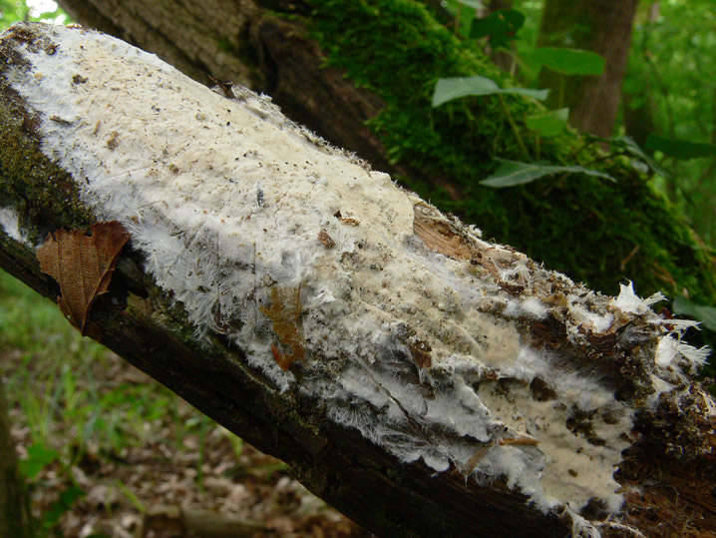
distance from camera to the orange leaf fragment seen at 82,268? About 19.6 centimeters.
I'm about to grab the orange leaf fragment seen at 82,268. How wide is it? About 3.5 centimeters.
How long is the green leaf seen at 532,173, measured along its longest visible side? About 7.3 centimeters.
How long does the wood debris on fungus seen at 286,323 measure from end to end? About 2.7 centimeters.
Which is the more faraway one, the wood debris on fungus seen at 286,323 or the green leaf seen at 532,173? The green leaf.
